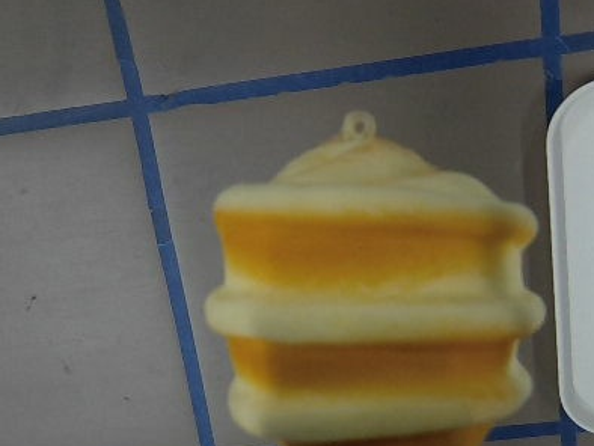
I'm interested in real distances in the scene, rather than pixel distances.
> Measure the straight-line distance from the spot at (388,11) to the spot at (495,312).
Around 30.3 cm, point to point.
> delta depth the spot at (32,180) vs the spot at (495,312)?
by 31.5 cm
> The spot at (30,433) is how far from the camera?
I'd say 48.2 cm.
